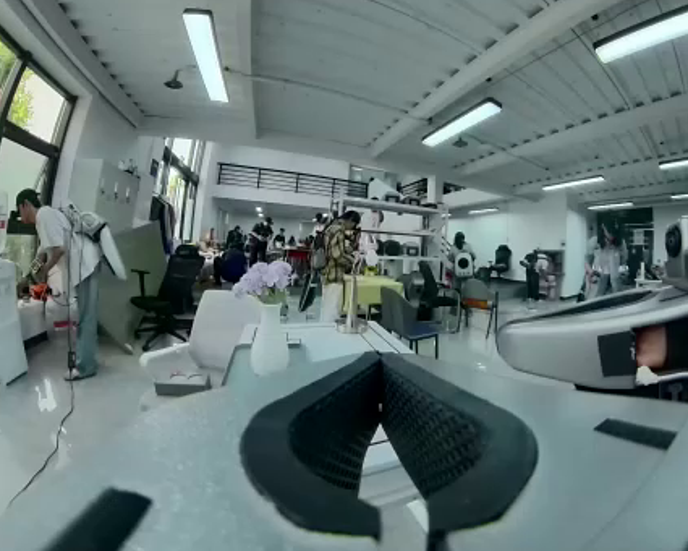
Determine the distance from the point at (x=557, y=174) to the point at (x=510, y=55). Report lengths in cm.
I'd say 384.0 cm.

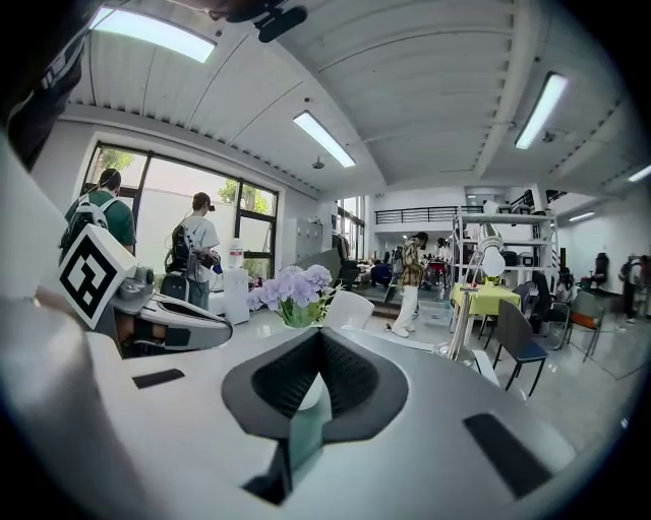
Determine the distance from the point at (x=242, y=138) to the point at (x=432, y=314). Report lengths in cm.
I'd say 422.1 cm.

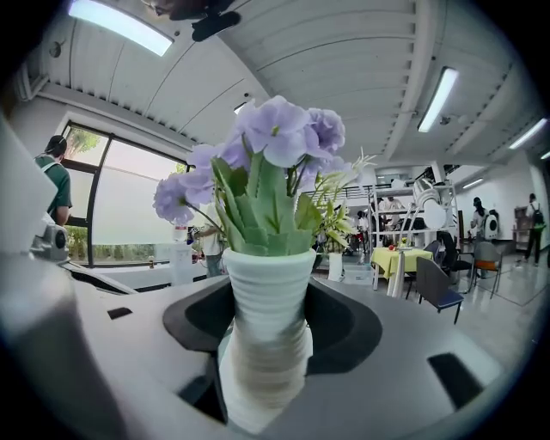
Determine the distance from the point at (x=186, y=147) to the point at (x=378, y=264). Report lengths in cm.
I'd say 391.0 cm.

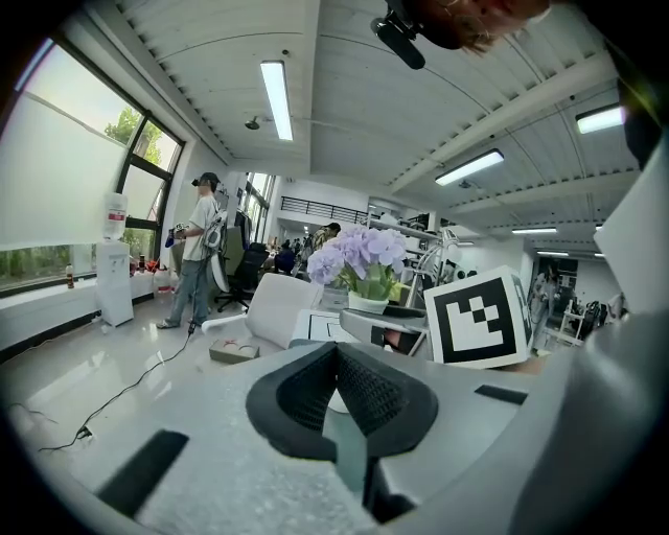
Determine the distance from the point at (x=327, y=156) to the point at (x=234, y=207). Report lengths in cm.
I'd say 215.6 cm.

